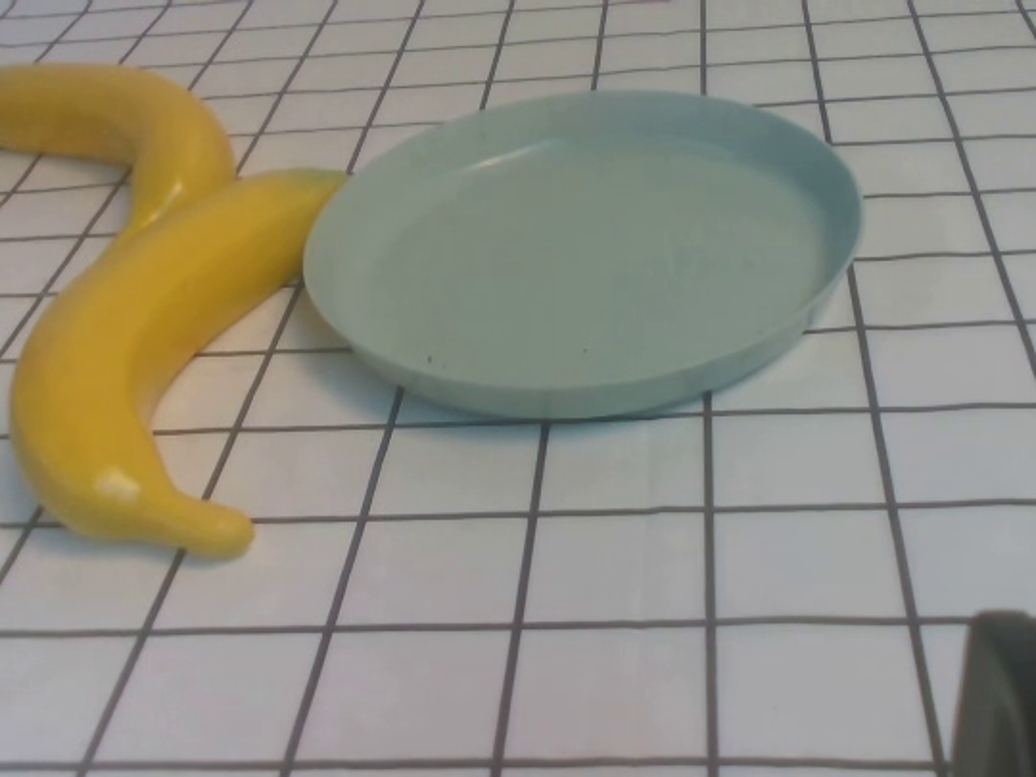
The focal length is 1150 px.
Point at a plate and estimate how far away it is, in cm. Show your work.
Location: (586, 254)
Edge pixels: (306, 255), (852, 255)
Size in pixels = 852 − 306 = 546 px
Physical size ≈ 17.9 cm
Depth = focal length × physical size / size in pixels = 1150 × 17.9 / 546 = 37.7 cm
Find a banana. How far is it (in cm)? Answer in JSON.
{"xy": [112, 340], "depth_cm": 33.3}
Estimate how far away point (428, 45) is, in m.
0.561
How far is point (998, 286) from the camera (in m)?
0.381
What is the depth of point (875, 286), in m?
0.385
